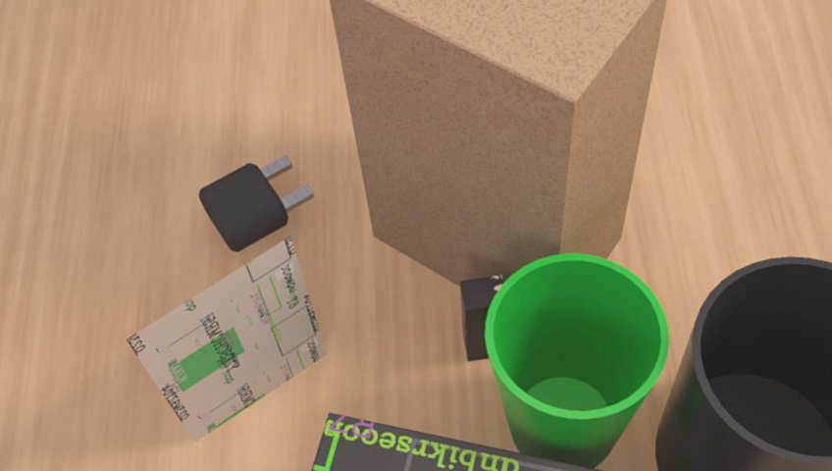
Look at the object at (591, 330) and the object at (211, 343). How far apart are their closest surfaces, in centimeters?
8.0 cm

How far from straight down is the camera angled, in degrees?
31 deg

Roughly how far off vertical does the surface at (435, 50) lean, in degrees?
0 deg

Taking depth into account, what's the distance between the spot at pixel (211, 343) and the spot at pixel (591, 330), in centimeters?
15.7 cm

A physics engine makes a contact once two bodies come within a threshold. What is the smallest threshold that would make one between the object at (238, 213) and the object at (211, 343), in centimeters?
1.2 cm

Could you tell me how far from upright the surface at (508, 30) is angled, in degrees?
90 deg

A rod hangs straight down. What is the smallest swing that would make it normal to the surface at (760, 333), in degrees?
90 deg

